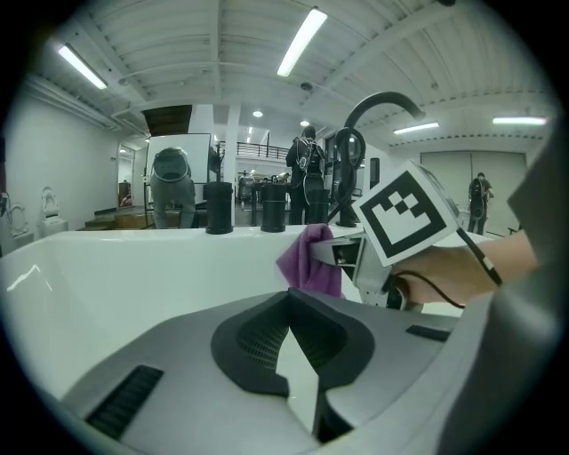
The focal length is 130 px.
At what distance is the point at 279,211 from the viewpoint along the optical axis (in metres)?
0.241

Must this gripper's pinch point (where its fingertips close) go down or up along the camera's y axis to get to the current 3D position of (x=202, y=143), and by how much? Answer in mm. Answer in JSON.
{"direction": "up", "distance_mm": 1444}

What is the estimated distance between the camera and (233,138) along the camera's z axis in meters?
2.272

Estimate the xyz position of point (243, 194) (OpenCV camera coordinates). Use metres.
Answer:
(-1.583, -1.142, 4.781)

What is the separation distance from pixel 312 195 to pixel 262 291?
219 millimetres

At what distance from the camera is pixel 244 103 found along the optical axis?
2.209 meters

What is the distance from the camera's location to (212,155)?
317.9cm

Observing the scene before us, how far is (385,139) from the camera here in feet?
11.562

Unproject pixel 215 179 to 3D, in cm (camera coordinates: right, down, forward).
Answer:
(-209.0, -136.8, 362.3)

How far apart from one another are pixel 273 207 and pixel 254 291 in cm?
16.2

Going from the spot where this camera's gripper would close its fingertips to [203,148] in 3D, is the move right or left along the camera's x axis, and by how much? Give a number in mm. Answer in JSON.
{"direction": "left", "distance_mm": 1416}

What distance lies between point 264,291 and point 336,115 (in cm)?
407.5

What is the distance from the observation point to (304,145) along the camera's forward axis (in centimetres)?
166.8

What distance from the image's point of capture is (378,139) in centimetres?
359.5

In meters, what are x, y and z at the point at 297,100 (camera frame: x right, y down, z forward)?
(0.257, -2.817, 2.401)

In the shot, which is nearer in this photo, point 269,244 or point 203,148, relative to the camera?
point 269,244

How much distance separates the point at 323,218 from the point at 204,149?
252.8 centimetres

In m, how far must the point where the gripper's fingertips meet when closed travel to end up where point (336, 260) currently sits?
0.074

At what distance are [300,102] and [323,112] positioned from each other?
25.06 inches

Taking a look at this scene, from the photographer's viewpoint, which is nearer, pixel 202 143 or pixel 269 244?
pixel 269 244

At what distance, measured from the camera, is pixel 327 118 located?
2.831m

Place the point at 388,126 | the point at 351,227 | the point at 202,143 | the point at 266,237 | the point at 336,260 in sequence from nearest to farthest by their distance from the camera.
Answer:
1. the point at 336,260
2. the point at 266,237
3. the point at 351,227
4. the point at 202,143
5. the point at 388,126

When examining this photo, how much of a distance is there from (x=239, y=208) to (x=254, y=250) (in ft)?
8.859

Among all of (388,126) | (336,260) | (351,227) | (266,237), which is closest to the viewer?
(336,260)

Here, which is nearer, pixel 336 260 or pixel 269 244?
pixel 336 260

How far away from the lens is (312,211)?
0.946 ft

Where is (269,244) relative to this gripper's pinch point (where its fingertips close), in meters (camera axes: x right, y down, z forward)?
(-0.036, -0.018, 0.124)
